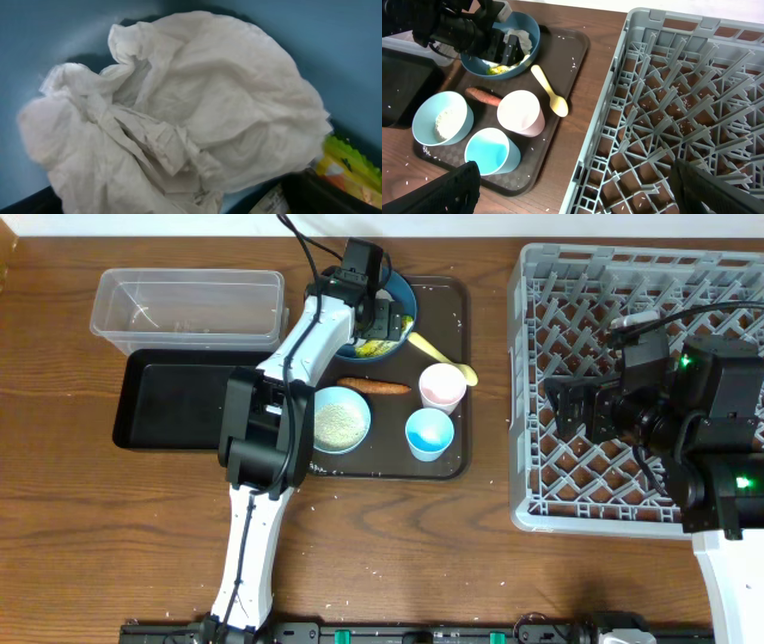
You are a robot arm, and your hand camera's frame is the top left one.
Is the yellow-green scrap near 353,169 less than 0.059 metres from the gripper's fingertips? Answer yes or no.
No
